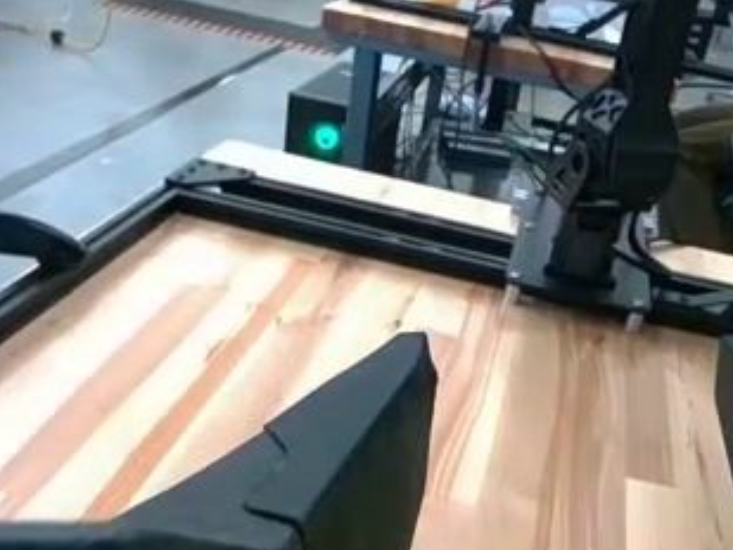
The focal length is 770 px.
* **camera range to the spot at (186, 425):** 0.49 m
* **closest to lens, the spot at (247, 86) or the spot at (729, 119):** the spot at (729, 119)
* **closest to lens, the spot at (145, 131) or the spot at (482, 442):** the spot at (482, 442)
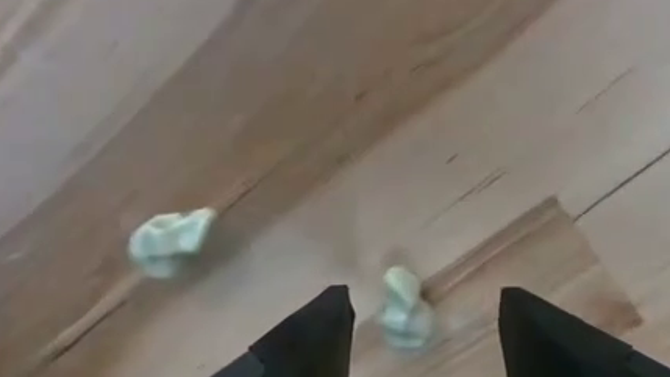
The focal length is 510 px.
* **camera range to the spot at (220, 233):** 0.12 m
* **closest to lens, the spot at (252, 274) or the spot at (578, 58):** the spot at (578, 58)
